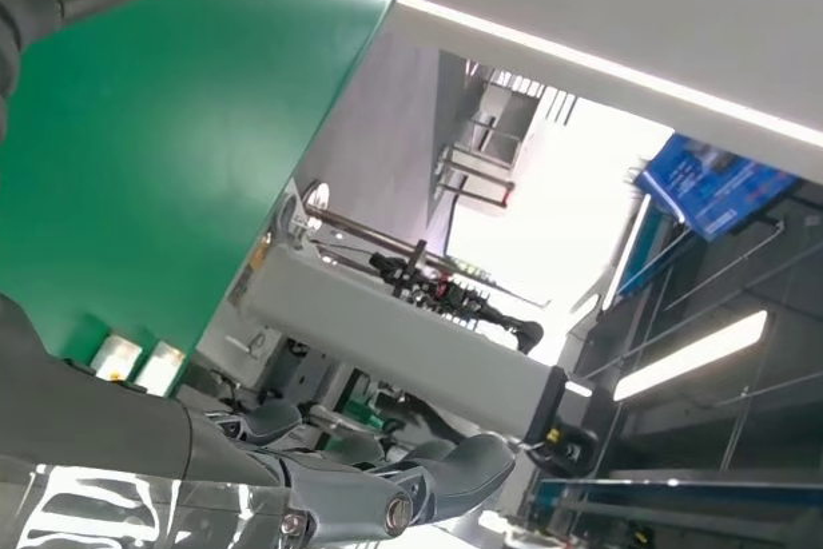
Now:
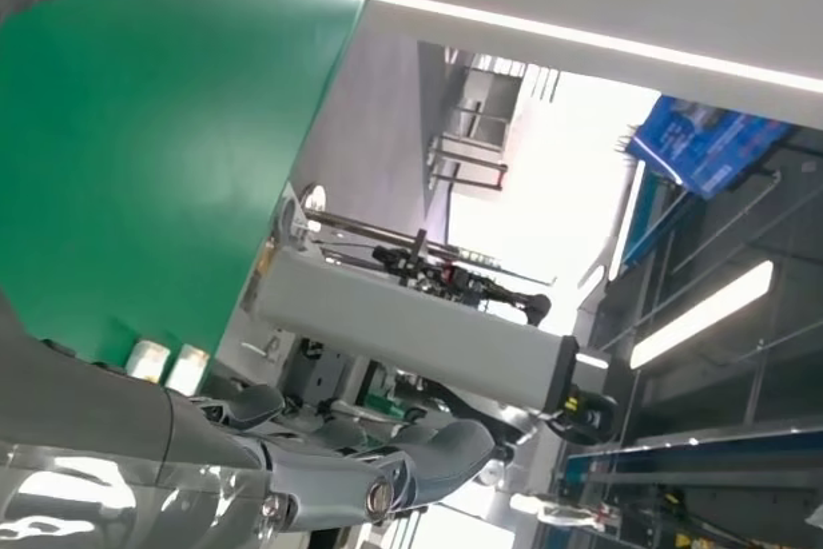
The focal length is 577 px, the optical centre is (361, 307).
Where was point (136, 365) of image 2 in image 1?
[104, 361]
